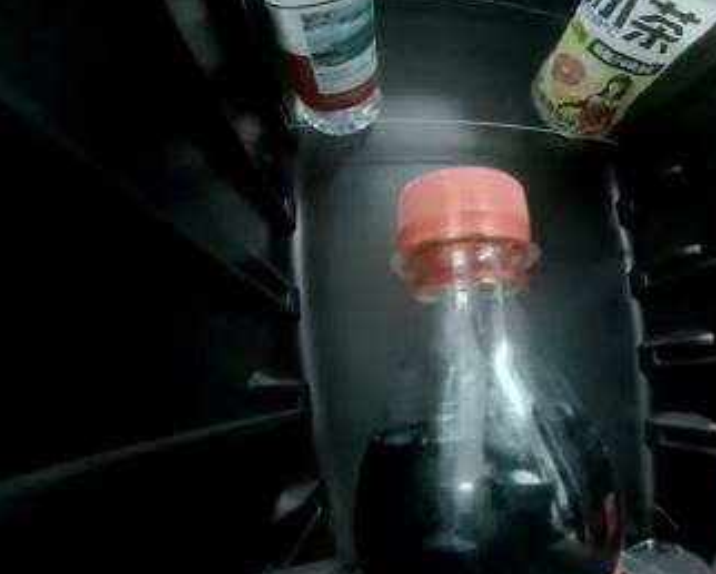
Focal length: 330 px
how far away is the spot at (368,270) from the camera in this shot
26.4 centimeters
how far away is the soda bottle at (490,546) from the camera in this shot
4.3 centimeters
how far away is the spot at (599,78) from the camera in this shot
20.8 centimeters
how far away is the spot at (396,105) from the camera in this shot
29.8 centimeters
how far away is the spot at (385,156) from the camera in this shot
28.7 centimeters
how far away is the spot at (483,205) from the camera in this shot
7.5 centimeters
